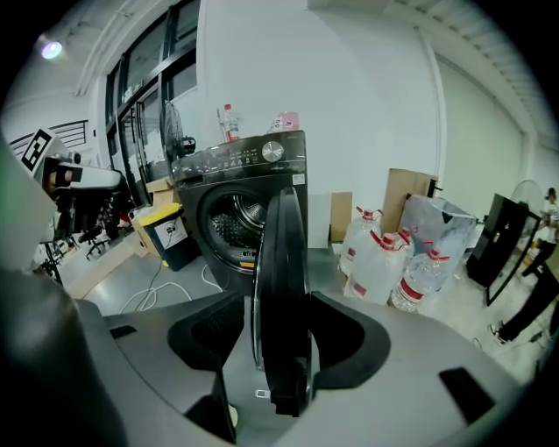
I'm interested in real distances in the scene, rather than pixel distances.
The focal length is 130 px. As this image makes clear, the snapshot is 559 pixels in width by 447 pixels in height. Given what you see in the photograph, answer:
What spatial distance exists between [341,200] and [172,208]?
4.750 ft

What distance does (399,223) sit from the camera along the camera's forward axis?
105.7 cm

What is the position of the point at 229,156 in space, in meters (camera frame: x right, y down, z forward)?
(-0.173, -0.233, 0.414)

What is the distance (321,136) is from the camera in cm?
93.1

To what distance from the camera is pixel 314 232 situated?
1193 mm

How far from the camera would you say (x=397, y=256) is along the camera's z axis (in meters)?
0.502

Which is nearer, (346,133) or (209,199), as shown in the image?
(209,199)

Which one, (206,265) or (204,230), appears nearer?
(204,230)

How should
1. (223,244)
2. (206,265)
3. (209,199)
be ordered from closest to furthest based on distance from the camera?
(209,199) < (223,244) < (206,265)

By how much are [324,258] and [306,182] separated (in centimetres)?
87.4

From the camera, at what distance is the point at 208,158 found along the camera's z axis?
42.9 centimetres

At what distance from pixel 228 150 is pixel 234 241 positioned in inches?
19.57

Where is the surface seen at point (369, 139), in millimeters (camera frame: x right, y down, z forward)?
(732, -684, 858)

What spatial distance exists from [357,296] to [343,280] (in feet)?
0.875

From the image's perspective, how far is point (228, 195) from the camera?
1.619 ft

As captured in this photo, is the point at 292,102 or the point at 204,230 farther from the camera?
the point at 292,102

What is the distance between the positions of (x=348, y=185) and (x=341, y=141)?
37.1 cm

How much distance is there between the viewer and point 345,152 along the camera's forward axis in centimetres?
94.9

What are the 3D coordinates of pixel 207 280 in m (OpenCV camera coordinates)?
(-0.577, 0.451, 0.930)

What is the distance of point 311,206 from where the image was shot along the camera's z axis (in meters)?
1.118

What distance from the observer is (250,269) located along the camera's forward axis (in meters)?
0.667

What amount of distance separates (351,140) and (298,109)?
0.491 meters

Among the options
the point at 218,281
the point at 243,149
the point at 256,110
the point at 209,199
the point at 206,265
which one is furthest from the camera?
the point at 206,265
